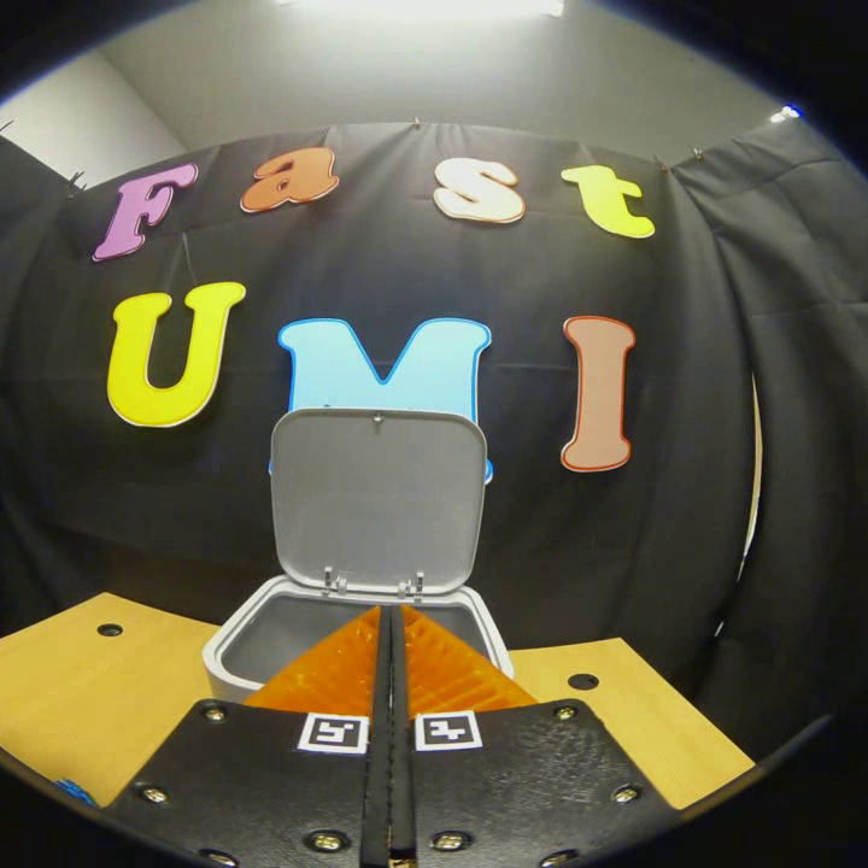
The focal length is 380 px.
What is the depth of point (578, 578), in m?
0.602
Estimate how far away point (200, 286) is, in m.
0.597
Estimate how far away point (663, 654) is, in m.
0.579
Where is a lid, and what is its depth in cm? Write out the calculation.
Position in the image: (377, 468)
Opposite edges: (272, 497), (481, 504)
Apparent size = √((481 - 272)² + (504 - 497)²) = 209 px
Physical size ≈ 19.5 cm
Depth = focal length × physical size / apparent size = 380 × 19.5 / 209 = 35.5 cm
